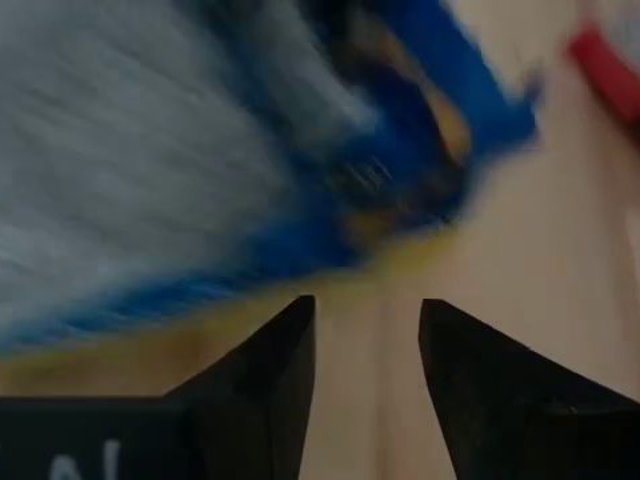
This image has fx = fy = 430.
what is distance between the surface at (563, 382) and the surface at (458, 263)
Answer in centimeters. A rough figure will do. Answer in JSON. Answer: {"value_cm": 14}
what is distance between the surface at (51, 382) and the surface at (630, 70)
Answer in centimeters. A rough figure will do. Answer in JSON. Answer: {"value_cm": 31}
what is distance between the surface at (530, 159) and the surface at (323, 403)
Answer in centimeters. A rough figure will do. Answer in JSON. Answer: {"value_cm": 16}
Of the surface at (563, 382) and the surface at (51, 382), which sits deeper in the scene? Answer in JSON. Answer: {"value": "surface at (51, 382)"}
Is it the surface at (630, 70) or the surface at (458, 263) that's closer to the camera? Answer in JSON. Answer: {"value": "surface at (458, 263)"}
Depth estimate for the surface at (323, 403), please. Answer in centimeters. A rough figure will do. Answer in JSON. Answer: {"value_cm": 17}
